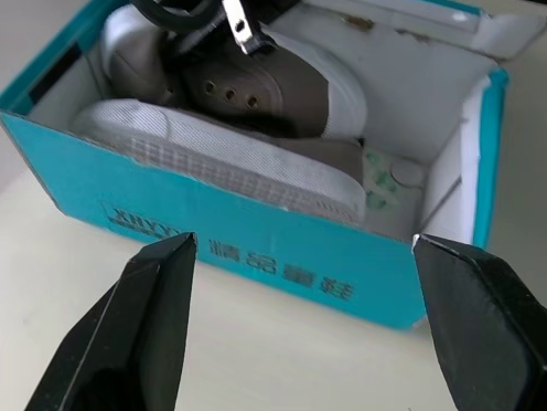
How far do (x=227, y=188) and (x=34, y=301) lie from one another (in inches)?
5.17

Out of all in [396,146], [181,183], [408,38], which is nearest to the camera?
[181,183]

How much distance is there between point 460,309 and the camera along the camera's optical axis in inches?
3.10

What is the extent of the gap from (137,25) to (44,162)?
0.273 feet

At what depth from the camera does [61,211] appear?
267 millimetres

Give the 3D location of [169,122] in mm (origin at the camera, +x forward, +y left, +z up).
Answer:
(215, 51, 41)

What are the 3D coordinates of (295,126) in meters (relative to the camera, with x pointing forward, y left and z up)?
(0.246, -0.012, 0.044)

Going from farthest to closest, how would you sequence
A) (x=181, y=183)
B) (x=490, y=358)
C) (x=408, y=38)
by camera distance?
(x=408, y=38), (x=181, y=183), (x=490, y=358)

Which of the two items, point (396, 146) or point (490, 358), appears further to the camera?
point (396, 146)

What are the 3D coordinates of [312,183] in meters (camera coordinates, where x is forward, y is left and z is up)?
(0.211, -0.019, 0.010)

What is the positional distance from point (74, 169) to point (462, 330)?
0.626ft

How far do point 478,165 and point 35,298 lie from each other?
240 mm

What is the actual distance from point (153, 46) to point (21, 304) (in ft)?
0.523

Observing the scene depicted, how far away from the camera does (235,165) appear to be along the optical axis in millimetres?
210

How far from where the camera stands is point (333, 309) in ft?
0.773

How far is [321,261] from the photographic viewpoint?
0.200 metres

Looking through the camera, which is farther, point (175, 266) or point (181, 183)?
point (181, 183)

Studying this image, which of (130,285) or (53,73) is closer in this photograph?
(130,285)

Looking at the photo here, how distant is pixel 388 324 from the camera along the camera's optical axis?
22.7 centimetres

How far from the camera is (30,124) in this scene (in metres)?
0.190

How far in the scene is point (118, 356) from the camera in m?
0.059

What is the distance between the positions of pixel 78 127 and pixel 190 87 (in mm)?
64

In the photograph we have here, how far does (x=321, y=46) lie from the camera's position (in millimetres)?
248
